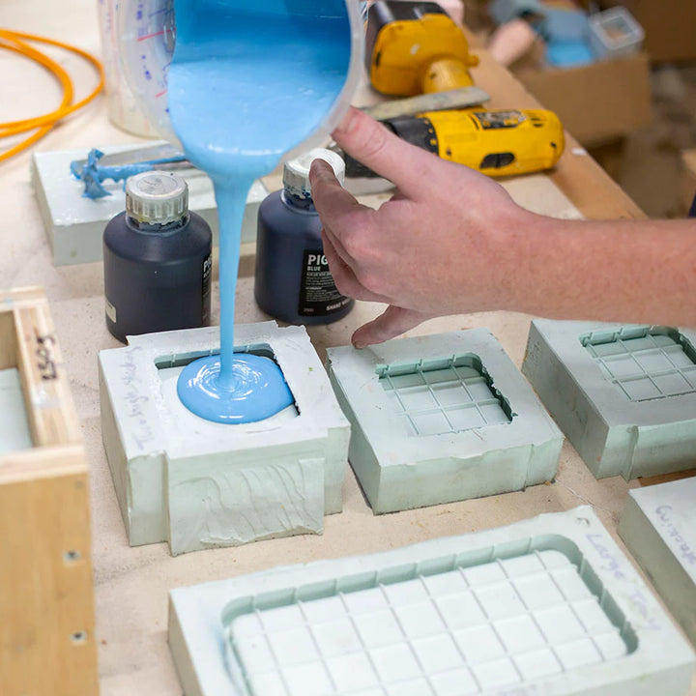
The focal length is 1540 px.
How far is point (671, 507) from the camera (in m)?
0.92
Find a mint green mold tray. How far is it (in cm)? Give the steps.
Position in the image: (441, 420)
Opposite edges: (336, 394), (561, 447)
Apparent size = √((561 − 336)² + (447 − 394)²) = 231 px
Physical size ≈ 14.5 cm
Depth = focal length × physical size / apparent size = 1540 × 14.5 / 231 = 96.7 cm
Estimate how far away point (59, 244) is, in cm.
109.7
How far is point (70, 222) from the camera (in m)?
1.09
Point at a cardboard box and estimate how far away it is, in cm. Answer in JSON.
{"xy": [588, 85], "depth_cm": 160.5}
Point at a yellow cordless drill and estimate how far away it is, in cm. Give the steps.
Position in the image: (444, 67)
Opposite edges: (368, 20), (538, 171)
Apparent size = √((538 − 368)² + (171 − 20)²) = 227 px
Physical size ≈ 18.7 cm
Depth = focal length × physical size / apparent size = 1540 × 18.7 / 227 = 126.9 cm
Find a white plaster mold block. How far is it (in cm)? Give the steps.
Position in the image: (219, 458)
Opposite edges: (101, 420), (343, 470)
Apparent size = √((343 − 101)² + (470 − 420)²) = 247 px
Physical size ≈ 14.8 cm
Depth = focal length × physical size / apparent size = 1540 × 14.8 / 247 = 92.3 cm
